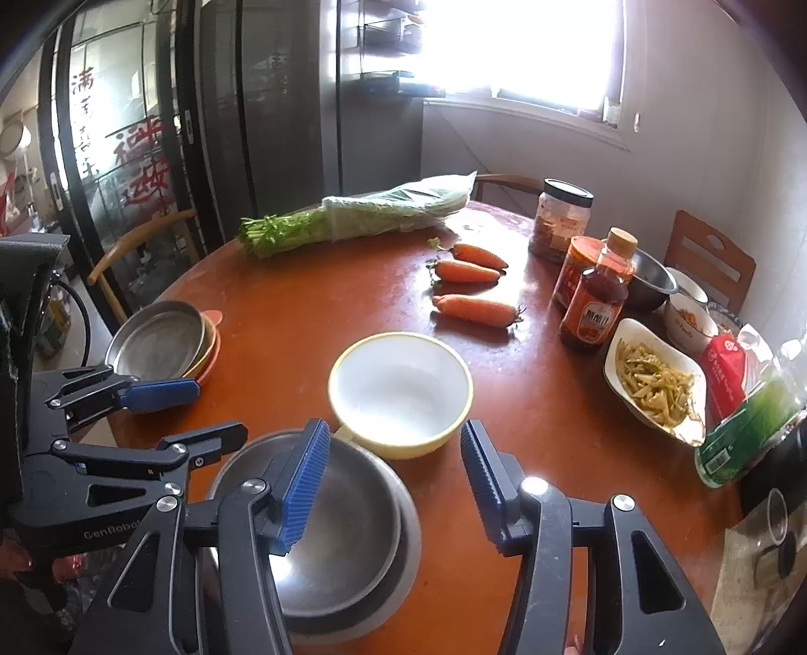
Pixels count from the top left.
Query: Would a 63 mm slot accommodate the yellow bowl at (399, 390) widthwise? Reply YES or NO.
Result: NO
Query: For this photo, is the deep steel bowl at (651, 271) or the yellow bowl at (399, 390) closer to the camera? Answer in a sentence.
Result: In the comparison between the deep steel bowl at (651, 271) and the yellow bowl at (399, 390), the closer to the camera is the yellow bowl.
